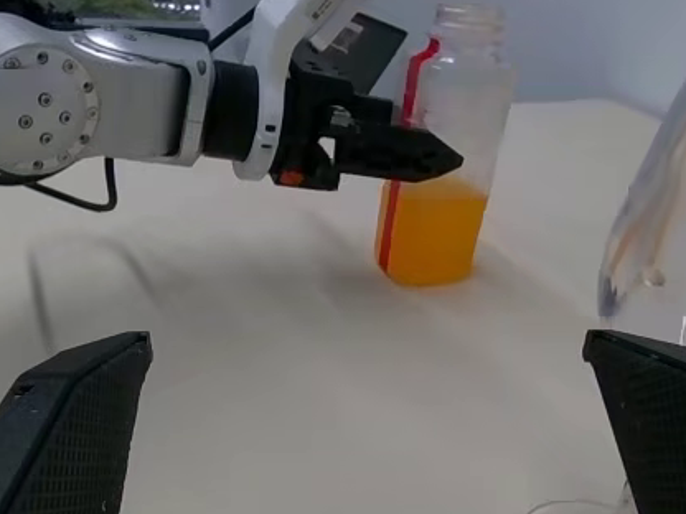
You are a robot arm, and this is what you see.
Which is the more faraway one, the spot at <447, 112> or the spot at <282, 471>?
the spot at <447, 112>

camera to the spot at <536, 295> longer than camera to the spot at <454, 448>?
yep

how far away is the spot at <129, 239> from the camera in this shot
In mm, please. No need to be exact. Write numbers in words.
three hundred ninety-five millimetres

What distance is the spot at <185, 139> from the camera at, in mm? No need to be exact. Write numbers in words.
three hundred nine millimetres

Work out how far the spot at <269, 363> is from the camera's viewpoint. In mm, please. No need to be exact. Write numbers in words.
three hundred two millimetres

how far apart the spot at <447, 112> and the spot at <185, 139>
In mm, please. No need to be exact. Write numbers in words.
one hundred thirty-nine millimetres

